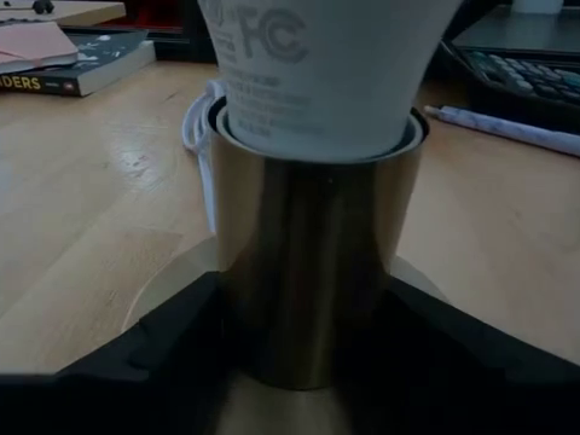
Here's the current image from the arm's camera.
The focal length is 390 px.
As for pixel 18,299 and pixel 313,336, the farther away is pixel 18,299.
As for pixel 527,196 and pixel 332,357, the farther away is pixel 527,196.
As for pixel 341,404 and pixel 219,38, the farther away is pixel 341,404.
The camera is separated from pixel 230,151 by 68 mm.
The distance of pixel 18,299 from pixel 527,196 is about 235 mm.
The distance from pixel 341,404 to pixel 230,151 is 66 mm.
